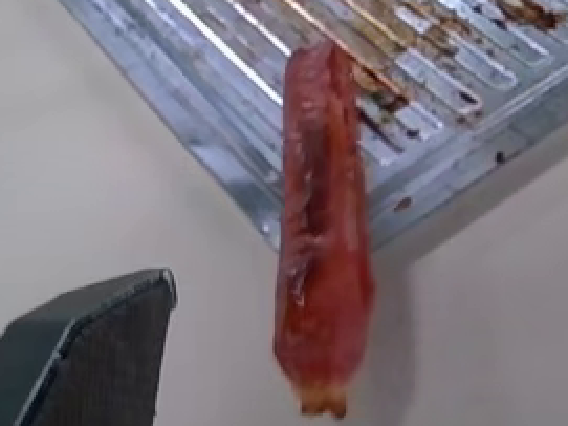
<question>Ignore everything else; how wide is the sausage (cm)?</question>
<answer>1.8 cm</answer>
